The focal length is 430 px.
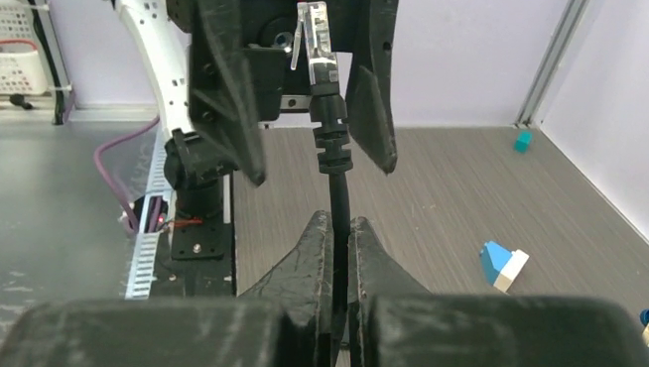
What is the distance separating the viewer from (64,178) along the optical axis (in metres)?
0.697

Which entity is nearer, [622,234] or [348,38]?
[348,38]

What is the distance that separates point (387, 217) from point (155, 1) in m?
0.455

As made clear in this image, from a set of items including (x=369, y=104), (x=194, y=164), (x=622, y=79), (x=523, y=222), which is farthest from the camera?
(x=622, y=79)

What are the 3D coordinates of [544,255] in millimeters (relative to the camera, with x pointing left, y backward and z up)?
(-354, -669, -116)

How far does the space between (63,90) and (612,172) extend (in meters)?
1.062

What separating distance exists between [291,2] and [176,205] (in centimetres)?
44.6

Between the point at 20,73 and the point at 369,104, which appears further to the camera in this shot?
the point at 20,73

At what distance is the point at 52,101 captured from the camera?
82.3cm

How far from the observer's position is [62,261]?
578 millimetres

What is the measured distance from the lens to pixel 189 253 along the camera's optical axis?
60.0cm

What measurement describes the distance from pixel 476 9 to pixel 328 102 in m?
0.867

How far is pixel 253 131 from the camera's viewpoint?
0.223 meters

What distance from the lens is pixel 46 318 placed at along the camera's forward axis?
35 millimetres

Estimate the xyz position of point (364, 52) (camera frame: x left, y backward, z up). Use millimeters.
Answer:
(-26, -271, 84)

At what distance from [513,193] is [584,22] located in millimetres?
420

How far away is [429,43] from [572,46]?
325mm

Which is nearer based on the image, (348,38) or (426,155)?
(348,38)

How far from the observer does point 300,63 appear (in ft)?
0.984

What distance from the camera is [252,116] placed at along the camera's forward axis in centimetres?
22.4

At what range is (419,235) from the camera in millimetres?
679

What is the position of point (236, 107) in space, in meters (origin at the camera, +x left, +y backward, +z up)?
(0.046, -0.228, 0.040)

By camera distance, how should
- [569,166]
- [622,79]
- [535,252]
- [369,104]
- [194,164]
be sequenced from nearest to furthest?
[369,104], [194,164], [535,252], [622,79], [569,166]
